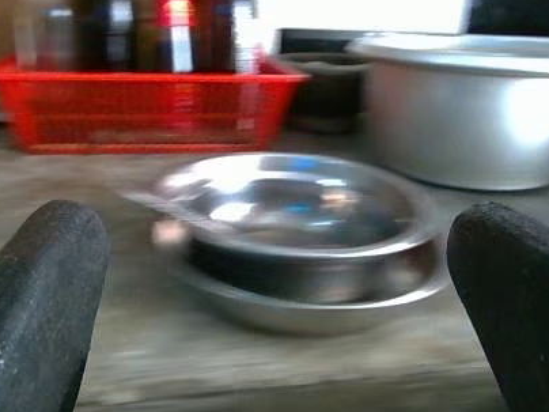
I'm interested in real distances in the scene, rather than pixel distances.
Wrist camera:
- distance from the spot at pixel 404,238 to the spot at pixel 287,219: 4.1 inches
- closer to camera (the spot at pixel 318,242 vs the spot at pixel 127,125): the spot at pixel 318,242
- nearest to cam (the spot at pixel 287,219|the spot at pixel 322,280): the spot at pixel 322,280
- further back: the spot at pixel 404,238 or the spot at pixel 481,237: the spot at pixel 404,238
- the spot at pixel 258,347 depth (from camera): 10.7 inches
